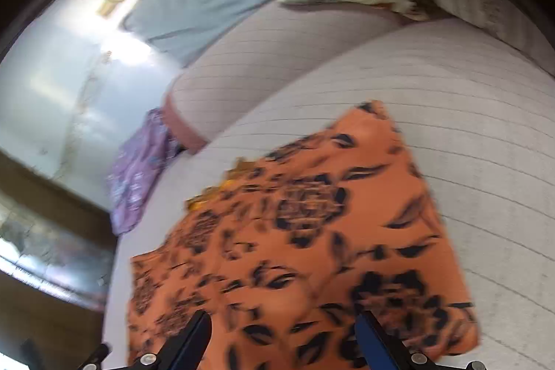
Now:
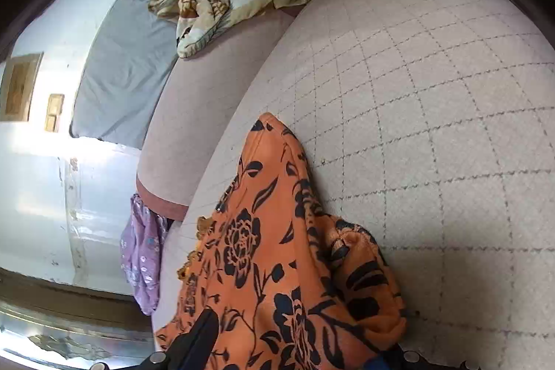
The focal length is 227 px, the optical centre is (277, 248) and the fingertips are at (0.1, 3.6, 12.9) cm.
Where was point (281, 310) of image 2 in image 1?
[366, 288]
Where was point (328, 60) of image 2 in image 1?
[441, 90]
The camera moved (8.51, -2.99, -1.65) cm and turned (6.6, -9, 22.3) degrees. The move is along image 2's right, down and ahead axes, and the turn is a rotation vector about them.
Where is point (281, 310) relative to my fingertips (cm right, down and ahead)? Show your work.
In image 1: (366, 288)
Lens distortion: small
With the camera's turn undone = (366, 288) rotated by (-6.6, 9, -22.3) degrees = (427, 271)
Disparity in x = 427 − 281 = 146 px
Pixels from centre = 427 − 277 = 150 px
Depth = (focal length × move right − pixels from centre × move ahead) / disparity = (227 × 8.51 − 150 × (-1.65)) / 146 = (1931.77 − (-247.5)) / 146 = 2179.27 / 146 = 14.9 cm
Right of the camera = (x − centre x) × depth / focal length = (281 − 277) × 14.9 / 227 = 0.3 cm
Down from the camera = (y − centre y) × depth / focal length = (310 − 248) × 14.9 / 227 = 4.1 cm
From the fingertips = (right, down, depth) − fingertips = (0.3, 4.1, 14.9) − (0.1, 3.6, 12.9) = (0.2, 0.5, 2.0) cm
Would closing now pinch that exact spot? no
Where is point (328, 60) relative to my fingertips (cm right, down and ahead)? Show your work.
In image 1: (441, 90)
Lens distortion: too large to triangulate
Depth by eye ≈ 18.9 cm
Right of the camera ≈ 5.9 cm
Down from the camera ≈ -21.5 cm
From the fingertips = (right, down, depth) − fingertips = (5.9, -21.5, 18.9) − (0.1, 3.6, 12.9) = (5.8, -25.1, 6.0) cm
Would closing now pinch that exact spot? no
